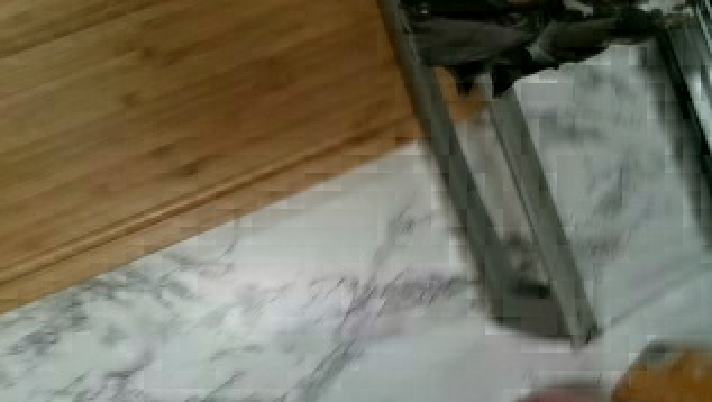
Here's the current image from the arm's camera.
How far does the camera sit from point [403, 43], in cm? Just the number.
43.9
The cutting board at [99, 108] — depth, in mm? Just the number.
409
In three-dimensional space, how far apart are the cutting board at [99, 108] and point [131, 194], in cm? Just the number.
5.3
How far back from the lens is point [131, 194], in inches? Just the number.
16.1
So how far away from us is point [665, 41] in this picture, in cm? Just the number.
49.1
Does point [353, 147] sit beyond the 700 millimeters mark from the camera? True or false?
false
